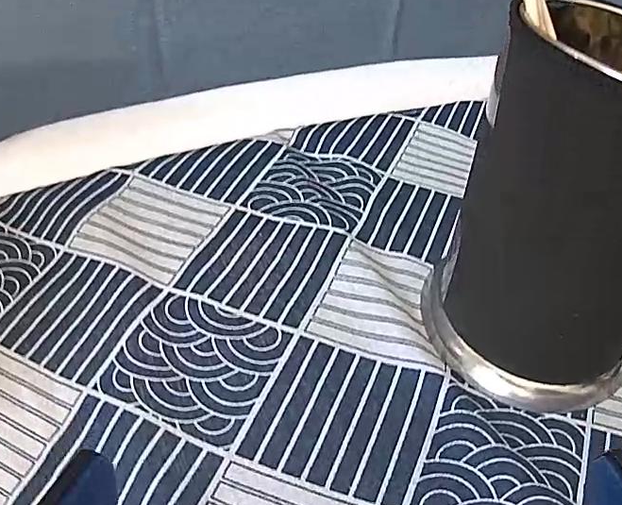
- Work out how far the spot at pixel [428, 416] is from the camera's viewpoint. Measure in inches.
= 9.7
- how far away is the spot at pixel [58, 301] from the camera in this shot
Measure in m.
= 0.289
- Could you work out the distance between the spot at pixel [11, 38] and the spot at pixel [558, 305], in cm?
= 37.6
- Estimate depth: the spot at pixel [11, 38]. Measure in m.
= 0.349
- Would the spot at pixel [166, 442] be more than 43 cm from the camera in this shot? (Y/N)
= N.
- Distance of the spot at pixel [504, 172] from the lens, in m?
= 0.209
